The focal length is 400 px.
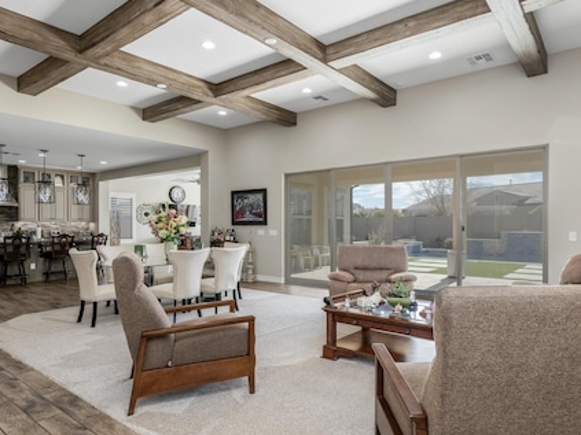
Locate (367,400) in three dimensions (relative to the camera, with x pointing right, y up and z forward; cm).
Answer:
(52, -123, 256)

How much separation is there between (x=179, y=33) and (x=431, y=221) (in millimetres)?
4155

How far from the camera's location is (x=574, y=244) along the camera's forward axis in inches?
180

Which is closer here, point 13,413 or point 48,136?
point 13,413

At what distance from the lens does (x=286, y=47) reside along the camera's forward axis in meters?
4.25

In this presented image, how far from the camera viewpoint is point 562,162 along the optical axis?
4.67 metres

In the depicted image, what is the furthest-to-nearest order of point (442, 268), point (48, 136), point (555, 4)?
1. point (48, 136)
2. point (442, 268)
3. point (555, 4)

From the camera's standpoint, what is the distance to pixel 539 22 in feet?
13.3

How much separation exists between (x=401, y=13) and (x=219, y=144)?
5.39 metres

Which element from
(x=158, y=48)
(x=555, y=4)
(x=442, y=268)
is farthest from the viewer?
(x=442, y=268)

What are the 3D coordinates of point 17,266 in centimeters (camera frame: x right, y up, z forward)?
(-559, -105, 858)

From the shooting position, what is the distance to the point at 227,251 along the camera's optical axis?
5.27m

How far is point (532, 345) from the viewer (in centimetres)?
115

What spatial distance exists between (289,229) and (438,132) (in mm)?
3335

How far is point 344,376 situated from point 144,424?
142cm

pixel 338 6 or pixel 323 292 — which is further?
pixel 323 292

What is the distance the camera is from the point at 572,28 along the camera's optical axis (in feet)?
13.6

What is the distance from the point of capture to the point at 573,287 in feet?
3.89

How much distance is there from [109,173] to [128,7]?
29.0 feet

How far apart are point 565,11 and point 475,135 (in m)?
1.80

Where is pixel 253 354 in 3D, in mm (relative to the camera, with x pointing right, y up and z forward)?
(-253, -978, 2780)

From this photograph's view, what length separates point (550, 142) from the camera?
4.77m
